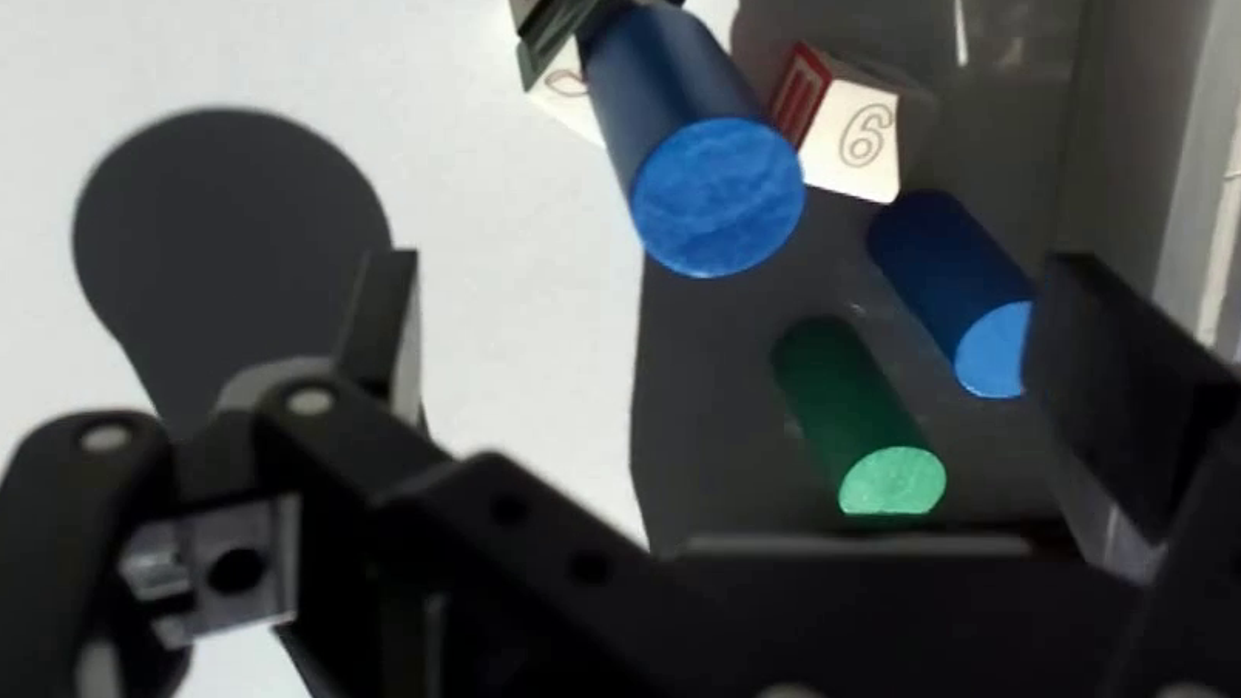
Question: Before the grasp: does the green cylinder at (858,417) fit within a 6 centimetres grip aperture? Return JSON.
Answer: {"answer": true}

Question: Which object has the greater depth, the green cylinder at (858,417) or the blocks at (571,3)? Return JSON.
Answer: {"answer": "green cylinder"}

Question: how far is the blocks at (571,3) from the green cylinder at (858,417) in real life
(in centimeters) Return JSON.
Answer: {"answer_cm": 14.2}

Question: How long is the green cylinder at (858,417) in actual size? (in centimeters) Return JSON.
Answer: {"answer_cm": 6.5}

